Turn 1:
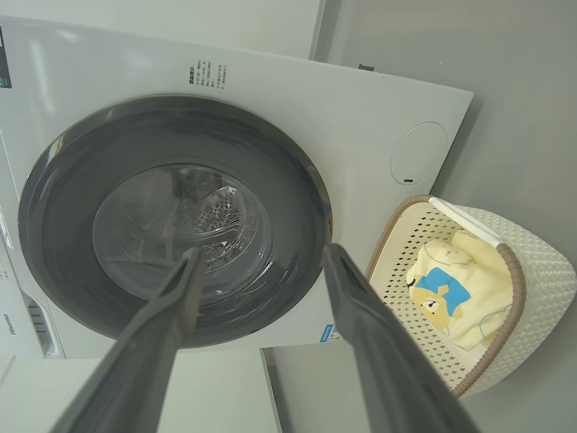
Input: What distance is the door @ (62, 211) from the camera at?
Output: 40.6 centimeters.
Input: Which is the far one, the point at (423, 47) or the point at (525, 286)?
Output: The point at (423, 47).
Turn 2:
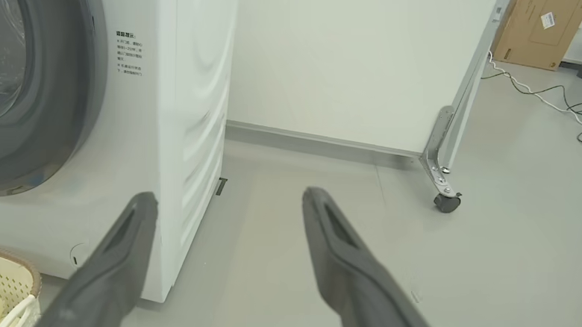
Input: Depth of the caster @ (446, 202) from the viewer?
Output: 104.2 centimeters.
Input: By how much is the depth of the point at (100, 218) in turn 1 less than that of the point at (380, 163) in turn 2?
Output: 77.6 centimeters.
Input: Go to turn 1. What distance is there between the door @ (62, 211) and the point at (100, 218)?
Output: 5.5 centimeters.
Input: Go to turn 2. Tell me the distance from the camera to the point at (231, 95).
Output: 109.1 centimeters.
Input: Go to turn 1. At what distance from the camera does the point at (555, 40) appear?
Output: 41.7 centimeters.
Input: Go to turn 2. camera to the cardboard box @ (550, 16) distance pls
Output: 265.7 centimeters.
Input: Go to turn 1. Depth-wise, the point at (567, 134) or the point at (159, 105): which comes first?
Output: The point at (159, 105).
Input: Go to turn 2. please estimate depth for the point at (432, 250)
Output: 91.7 centimeters.
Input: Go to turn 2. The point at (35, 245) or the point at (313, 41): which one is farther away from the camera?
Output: The point at (313, 41).
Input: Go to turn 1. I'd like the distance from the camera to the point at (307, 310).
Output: 66.2 centimeters.
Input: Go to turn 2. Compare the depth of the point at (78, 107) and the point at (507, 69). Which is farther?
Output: The point at (507, 69).
